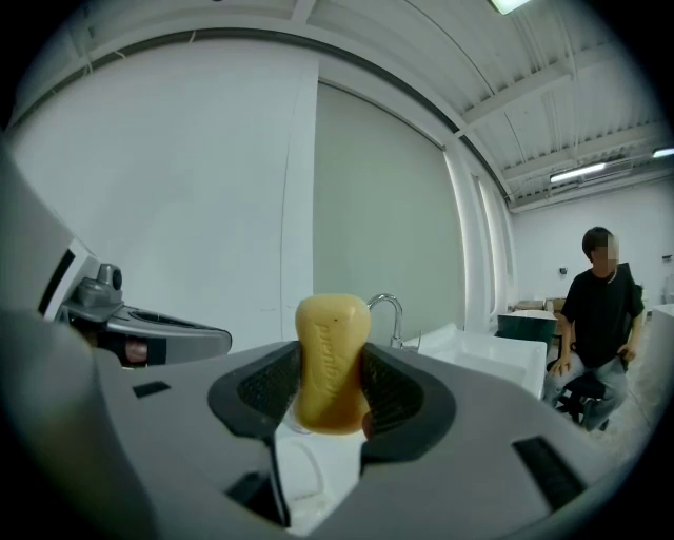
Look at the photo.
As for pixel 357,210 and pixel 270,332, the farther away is pixel 357,210.
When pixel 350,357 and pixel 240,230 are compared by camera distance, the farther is pixel 240,230.
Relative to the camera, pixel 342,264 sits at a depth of 71.7 cm.
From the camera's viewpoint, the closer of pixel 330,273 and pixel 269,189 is pixel 269,189.
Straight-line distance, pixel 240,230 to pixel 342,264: 44.4 cm.
